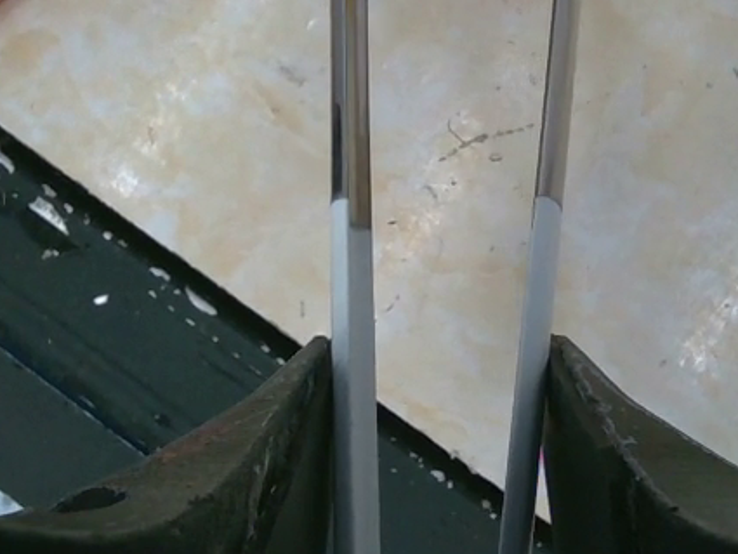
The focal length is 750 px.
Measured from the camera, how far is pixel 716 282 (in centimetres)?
22.6

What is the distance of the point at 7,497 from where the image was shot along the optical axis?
313 mm

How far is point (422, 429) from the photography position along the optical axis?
265 mm

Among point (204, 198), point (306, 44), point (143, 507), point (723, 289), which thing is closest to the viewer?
point (143, 507)

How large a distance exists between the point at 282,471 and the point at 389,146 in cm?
17.1

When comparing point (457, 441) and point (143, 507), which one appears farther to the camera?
point (457, 441)

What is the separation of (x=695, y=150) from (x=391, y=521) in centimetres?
16.4

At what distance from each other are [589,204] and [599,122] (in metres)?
0.026

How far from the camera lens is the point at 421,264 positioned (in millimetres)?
253

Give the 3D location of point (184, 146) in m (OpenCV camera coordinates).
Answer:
(-0.063, -0.046, 0.270)

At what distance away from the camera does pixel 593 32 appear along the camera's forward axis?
0.222 meters

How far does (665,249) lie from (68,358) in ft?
0.718

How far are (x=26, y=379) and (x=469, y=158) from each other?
18.7 cm

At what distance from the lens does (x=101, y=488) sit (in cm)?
8.0

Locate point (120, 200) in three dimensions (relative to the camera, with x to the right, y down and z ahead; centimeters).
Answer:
(-8.8, -2.8, 28.2)

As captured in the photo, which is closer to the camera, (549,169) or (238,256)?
(549,169)

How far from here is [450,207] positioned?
0.809 feet

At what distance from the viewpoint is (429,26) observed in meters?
0.237

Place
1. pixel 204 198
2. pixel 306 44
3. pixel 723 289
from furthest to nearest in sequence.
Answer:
1. pixel 204 198
2. pixel 306 44
3. pixel 723 289

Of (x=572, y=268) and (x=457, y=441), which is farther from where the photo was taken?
(x=457, y=441)

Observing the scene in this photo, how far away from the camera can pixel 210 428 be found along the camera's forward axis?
10.0 cm

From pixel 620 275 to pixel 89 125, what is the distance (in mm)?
193

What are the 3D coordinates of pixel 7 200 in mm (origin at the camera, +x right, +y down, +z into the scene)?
(-132, -29, 294)
